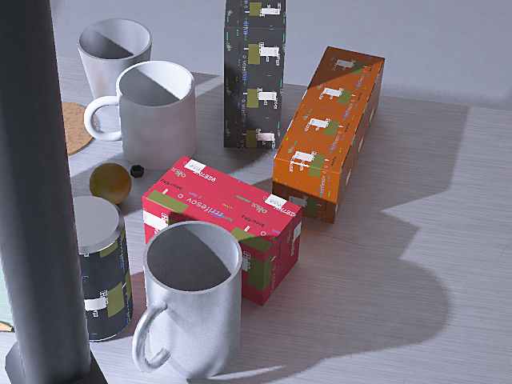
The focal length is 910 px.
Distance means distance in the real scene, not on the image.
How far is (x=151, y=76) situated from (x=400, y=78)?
1.444m

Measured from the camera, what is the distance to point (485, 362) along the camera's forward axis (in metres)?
0.805

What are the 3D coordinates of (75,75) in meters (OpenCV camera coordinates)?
(-0.215, -0.139, 1.090)

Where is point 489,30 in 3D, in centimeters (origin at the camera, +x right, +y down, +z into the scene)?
(63.9, -44.4, 250.5)

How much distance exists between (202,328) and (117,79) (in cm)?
36.0

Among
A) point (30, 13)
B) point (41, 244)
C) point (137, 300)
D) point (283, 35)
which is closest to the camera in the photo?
point (30, 13)

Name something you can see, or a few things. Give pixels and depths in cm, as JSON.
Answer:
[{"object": "cup", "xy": [112, 46], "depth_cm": 104.3}]

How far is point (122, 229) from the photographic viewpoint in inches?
29.40

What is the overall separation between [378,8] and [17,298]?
2.175 m

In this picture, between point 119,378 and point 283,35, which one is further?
point 283,35

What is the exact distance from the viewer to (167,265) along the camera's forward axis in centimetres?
78.4

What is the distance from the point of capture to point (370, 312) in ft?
2.762

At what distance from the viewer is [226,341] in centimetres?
76.7

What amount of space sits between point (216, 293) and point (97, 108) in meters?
0.312

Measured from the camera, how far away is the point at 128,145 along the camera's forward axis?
38.03 inches

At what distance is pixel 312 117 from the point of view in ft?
3.064

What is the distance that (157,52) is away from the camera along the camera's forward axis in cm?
238.6

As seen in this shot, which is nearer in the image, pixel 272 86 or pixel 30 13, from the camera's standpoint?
pixel 30 13
